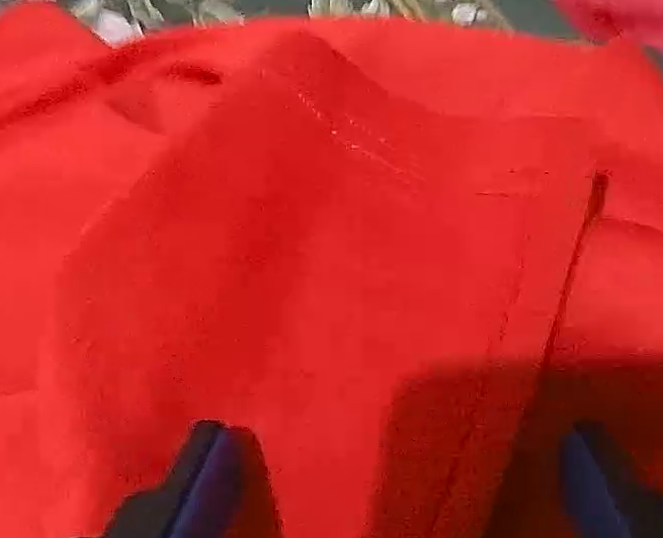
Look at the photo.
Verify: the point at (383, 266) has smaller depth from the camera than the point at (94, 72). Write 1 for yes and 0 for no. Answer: 1
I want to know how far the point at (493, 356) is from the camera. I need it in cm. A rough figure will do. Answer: ~11cm
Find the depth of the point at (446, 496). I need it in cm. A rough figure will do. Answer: ~10cm
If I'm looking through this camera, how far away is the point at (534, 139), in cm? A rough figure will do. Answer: ~14cm
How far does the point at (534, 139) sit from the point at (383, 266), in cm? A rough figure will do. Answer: ~5cm
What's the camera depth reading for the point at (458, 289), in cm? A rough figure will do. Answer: ~12cm
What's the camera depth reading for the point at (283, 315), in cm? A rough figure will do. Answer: ~13cm
